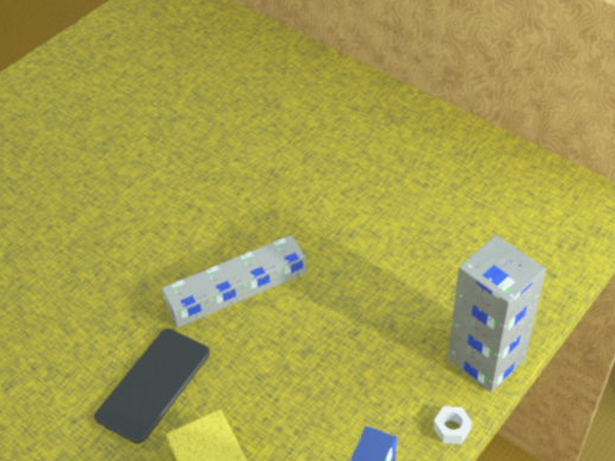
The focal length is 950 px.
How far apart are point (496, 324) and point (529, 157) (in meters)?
0.446

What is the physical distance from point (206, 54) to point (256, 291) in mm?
535

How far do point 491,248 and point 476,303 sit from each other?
2.61 inches

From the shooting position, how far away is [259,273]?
4.222ft

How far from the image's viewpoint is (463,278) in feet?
3.575

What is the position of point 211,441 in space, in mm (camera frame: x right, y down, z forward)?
(-113, 249, 1123)

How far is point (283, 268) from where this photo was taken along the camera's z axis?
4.261 feet

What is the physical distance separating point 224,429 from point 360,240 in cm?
36.7

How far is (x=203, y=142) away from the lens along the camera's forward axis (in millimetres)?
1513

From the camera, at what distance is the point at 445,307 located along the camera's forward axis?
1.281 m

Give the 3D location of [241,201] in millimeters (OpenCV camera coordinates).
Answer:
(-99, -43, 1425)

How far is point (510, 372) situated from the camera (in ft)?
3.952

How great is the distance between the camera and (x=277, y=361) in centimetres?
123.8

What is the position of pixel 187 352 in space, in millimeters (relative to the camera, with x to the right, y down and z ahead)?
(-156, 159, 1245)

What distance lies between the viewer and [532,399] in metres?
1.946

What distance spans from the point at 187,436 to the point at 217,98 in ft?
2.124

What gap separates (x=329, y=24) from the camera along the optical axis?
1620 millimetres
